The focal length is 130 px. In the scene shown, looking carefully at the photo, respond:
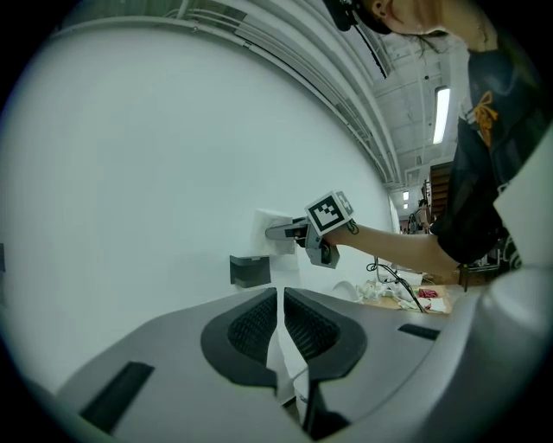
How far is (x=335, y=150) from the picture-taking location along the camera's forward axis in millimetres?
1063

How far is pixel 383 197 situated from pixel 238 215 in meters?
3.353

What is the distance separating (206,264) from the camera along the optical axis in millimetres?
362

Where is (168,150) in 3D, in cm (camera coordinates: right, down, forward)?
(-34.7, -22.9, 31.0)

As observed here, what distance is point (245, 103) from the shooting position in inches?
20.02

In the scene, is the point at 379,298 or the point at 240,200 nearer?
the point at 240,200

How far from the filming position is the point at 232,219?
1.409 feet

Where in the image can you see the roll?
(263,221)

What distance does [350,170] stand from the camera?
122.5 cm

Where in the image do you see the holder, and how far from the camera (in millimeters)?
(249, 270), 366 millimeters

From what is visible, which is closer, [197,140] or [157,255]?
[157,255]

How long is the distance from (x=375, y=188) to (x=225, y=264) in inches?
103.09

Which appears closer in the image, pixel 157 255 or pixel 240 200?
pixel 157 255

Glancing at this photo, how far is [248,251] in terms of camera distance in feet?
1.486

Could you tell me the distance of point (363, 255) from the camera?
3.900 feet

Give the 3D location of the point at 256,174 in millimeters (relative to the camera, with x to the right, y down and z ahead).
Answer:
(-88, -195, 510)

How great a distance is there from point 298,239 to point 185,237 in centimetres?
31.8

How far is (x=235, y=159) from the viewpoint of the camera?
0.457 meters

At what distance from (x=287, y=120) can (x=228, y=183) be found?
59.6 cm
